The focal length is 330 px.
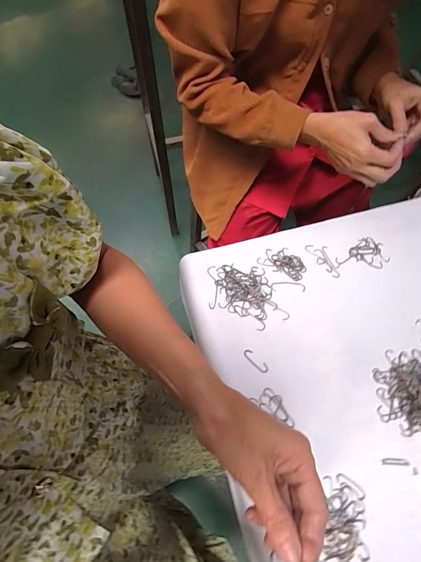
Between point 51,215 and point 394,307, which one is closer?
point 51,215

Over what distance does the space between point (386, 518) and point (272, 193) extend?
1.811ft

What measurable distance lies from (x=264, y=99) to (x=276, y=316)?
1.079 feet

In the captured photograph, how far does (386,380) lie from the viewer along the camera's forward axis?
426 millimetres

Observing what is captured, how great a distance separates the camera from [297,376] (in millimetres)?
429

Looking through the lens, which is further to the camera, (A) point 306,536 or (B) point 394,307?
(B) point 394,307

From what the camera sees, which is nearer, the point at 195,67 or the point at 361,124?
the point at 361,124

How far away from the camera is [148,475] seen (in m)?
0.49

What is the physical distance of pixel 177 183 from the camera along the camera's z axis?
1.60 meters

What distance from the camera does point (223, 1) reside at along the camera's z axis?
1.349ft

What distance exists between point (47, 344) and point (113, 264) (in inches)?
4.50

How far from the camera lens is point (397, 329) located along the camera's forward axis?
459 mm

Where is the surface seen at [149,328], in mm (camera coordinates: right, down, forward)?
(-58, 44, 312)

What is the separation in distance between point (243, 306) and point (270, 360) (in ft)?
0.27

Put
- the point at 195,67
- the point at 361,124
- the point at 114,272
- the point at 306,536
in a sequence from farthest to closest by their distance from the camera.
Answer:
the point at 195,67 → the point at 361,124 → the point at 114,272 → the point at 306,536

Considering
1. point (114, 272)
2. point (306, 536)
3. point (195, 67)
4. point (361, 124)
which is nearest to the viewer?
point (306, 536)

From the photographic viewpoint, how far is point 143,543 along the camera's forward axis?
43.8 cm

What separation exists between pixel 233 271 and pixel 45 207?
30.3 centimetres

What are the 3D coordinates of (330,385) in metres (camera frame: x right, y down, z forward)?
(0.155, 0.135, 0.427)

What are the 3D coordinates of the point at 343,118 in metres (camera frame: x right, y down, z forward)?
(0.187, -0.227, 0.464)

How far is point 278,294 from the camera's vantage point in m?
0.48

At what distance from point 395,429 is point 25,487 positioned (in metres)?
0.40

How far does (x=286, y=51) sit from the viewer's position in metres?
0.52
